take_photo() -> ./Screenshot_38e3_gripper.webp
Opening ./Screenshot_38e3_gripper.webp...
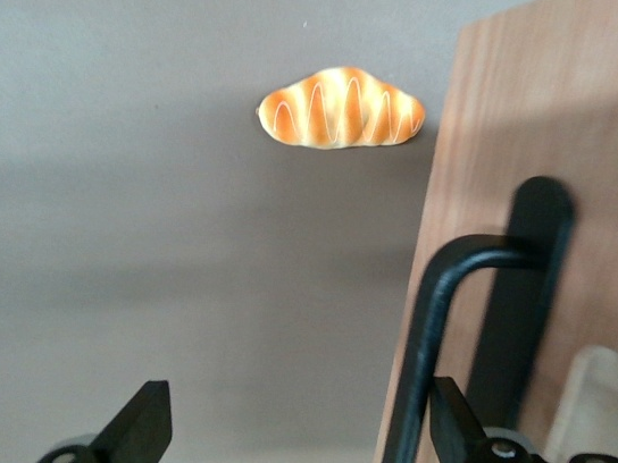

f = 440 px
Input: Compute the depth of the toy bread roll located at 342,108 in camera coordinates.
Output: 33.1 cm
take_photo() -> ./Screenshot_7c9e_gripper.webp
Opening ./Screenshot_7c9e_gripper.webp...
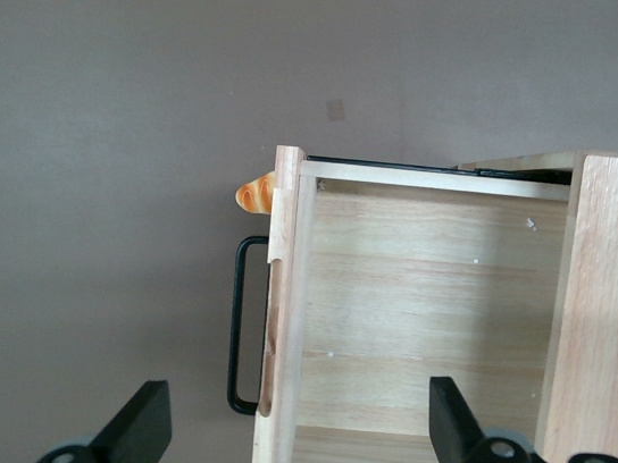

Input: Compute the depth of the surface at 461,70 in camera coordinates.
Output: 61.8 cm
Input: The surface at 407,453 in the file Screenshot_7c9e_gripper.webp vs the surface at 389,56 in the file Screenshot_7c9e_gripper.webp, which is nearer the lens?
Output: the surface at 407,453 in the file Screenshot_7c9e_gripper.webp
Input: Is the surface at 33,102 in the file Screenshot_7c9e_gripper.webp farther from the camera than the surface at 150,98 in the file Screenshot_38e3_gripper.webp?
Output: yes
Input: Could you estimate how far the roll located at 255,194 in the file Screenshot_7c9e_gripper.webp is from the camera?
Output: 61.6 cm
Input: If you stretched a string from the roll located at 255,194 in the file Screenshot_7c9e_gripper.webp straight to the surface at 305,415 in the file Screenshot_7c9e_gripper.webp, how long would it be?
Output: 29.7 cm
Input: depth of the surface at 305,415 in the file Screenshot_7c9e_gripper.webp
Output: 46.3 cm
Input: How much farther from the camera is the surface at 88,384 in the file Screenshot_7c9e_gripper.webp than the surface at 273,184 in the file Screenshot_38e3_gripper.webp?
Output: 31.4 cm
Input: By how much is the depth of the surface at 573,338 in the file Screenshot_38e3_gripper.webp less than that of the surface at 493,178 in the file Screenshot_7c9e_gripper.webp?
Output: 24.7 cm
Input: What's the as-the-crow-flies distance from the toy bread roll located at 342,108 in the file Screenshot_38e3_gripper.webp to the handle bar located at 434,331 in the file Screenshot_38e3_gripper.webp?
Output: 23.3 cm
